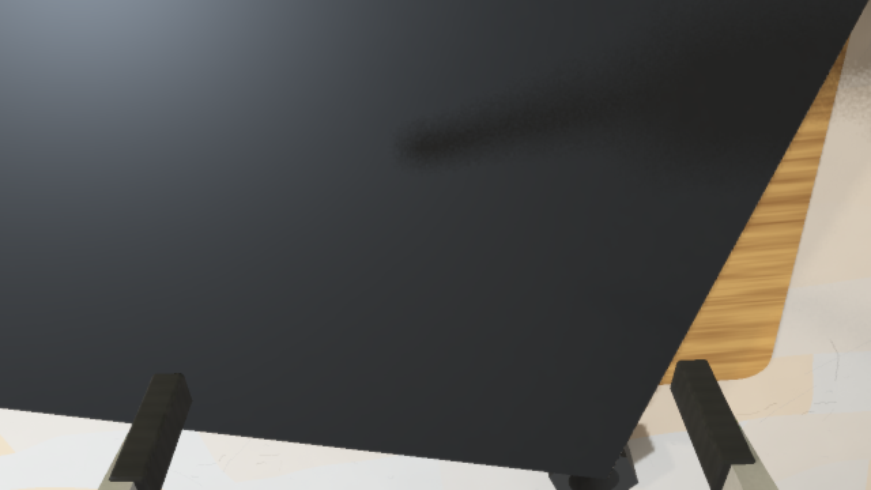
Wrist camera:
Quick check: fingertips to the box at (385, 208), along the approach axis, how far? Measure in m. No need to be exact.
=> 0.08 m
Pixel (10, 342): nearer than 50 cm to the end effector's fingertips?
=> yep
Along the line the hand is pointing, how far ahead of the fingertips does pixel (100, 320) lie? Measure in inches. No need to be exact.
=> 3 in
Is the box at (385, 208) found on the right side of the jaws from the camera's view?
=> nope
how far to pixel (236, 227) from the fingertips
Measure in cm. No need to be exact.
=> 10 cm
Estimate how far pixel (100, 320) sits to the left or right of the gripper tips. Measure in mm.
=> left 116 mm
